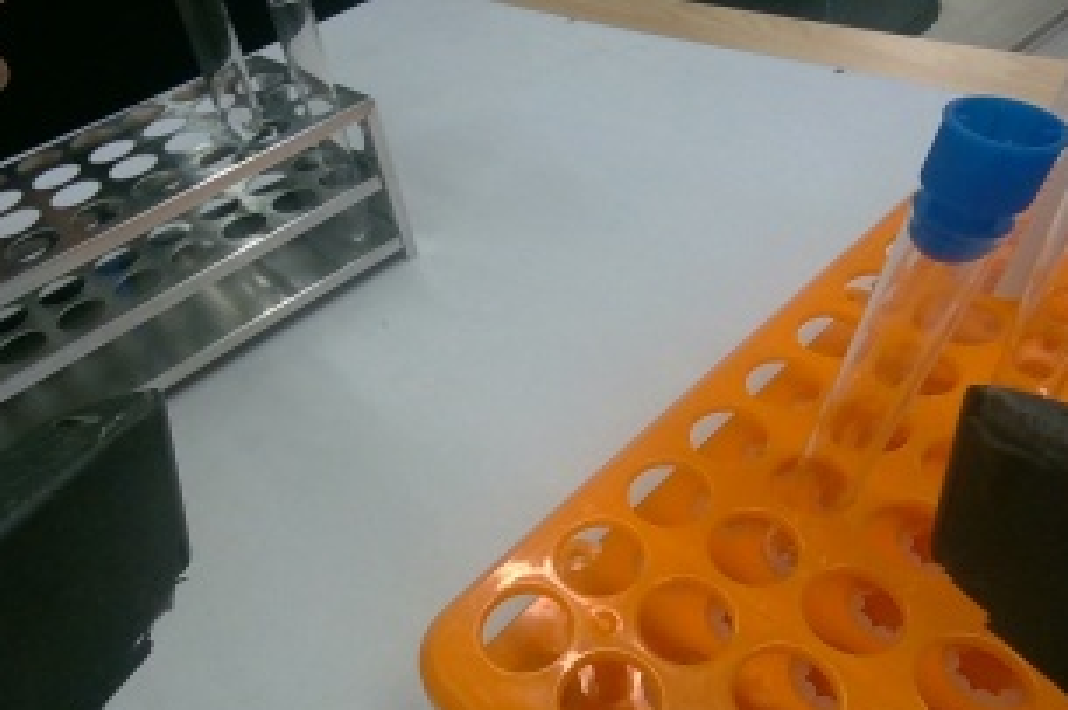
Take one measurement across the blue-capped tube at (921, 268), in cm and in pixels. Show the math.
True size ≈ 7.8 cm
Endpoints: (807, 458), (1022, 102)
Size in the image = √((1022 - 807)² + (458 - 102)²) = 416 px
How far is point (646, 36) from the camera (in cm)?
48.4
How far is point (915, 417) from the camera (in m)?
0.174
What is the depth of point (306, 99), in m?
0.299
